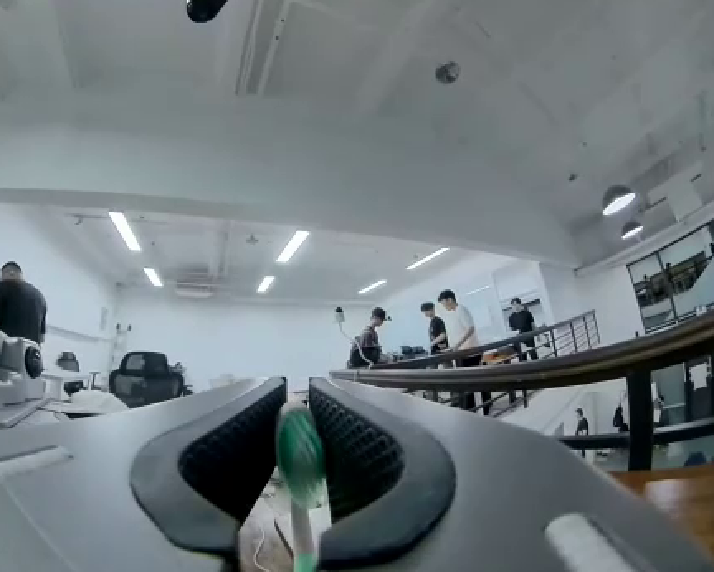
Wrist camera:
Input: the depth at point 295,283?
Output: 5.73m.
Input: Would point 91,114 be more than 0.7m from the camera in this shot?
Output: Yes.
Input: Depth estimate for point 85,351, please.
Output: 3.34m.
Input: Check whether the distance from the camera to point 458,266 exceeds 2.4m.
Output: Yes.
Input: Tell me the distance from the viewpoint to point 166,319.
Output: 4.48m.
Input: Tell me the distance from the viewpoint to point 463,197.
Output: 2.86m.
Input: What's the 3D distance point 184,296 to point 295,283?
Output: 2.60m.
